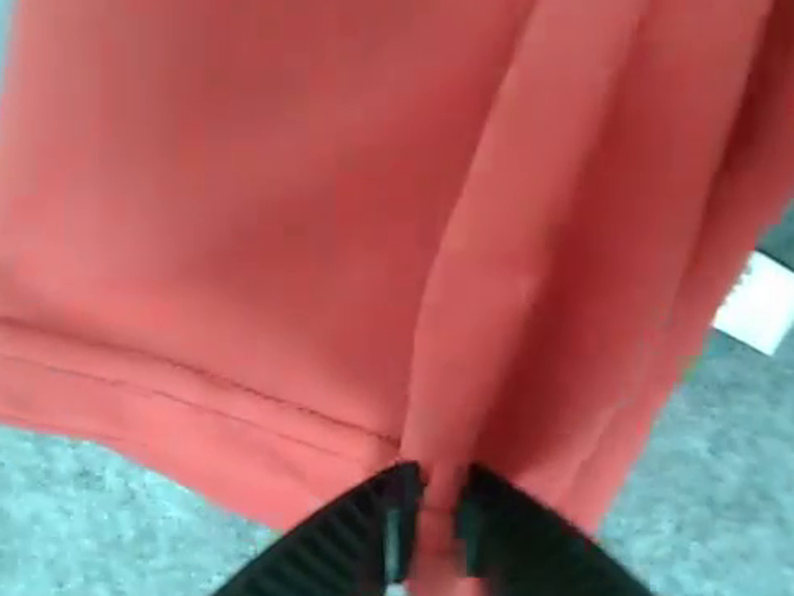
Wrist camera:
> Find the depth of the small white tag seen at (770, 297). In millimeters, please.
The camera is 131 millimeters from the small white tag seen at (770, 297).
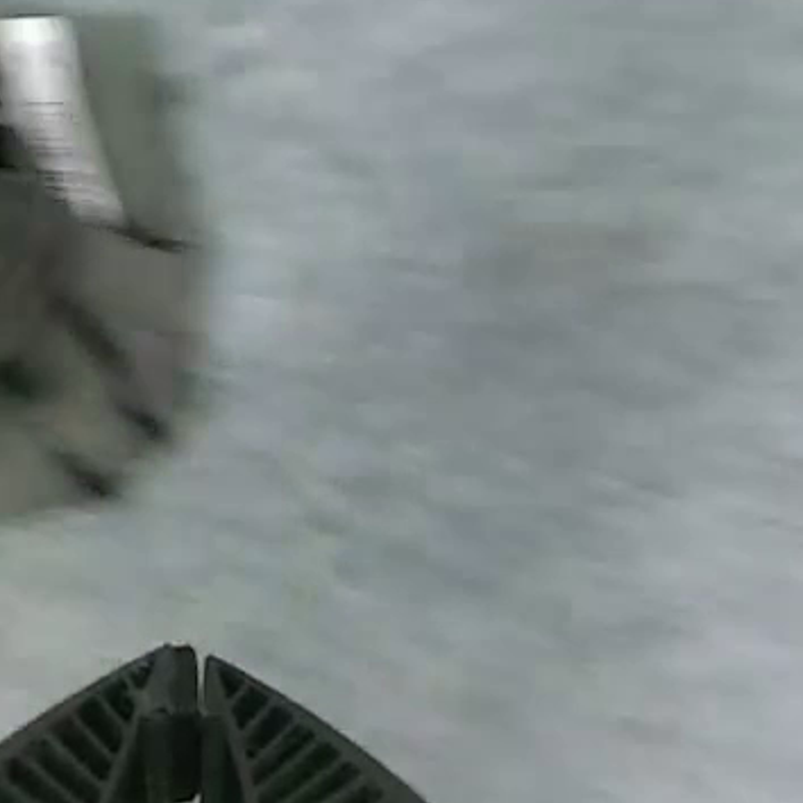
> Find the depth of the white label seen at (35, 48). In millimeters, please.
The camera is 224 millimeters from the white label seen at (35, 48).
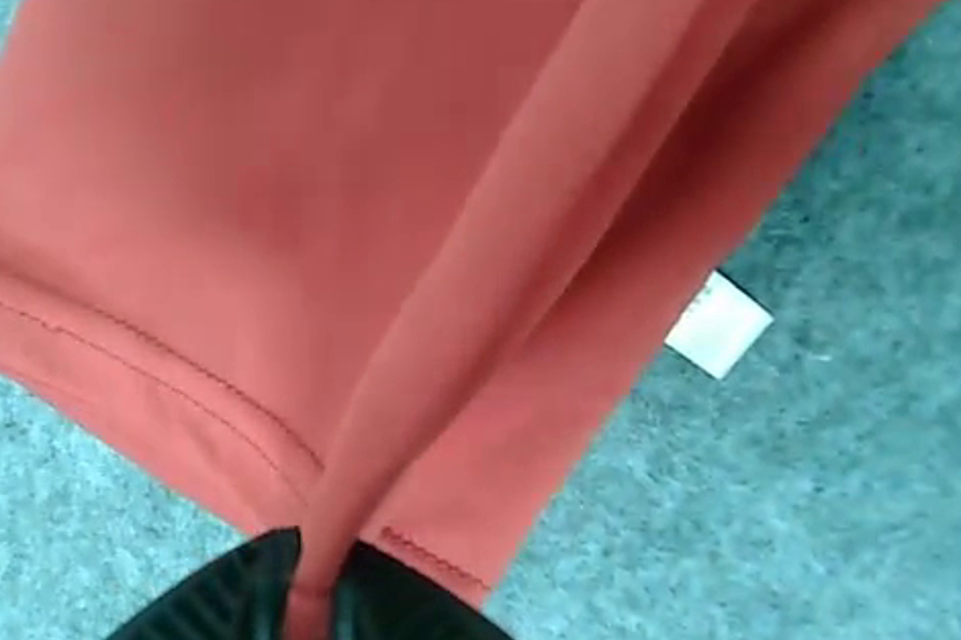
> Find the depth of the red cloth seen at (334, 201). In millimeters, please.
The camera is 161 millimeters from the red cloth seen at (334, 201).
